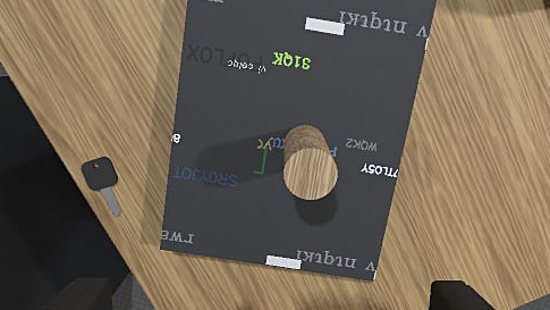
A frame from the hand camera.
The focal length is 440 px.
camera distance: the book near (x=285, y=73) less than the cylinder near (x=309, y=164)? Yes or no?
no
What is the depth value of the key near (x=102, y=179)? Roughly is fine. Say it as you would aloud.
three hundred twenty-nine millimetres
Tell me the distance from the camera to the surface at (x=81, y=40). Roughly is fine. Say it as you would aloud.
three hundred eight millimetres
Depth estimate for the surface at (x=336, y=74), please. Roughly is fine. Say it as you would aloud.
two hundred eighty-four millimetres
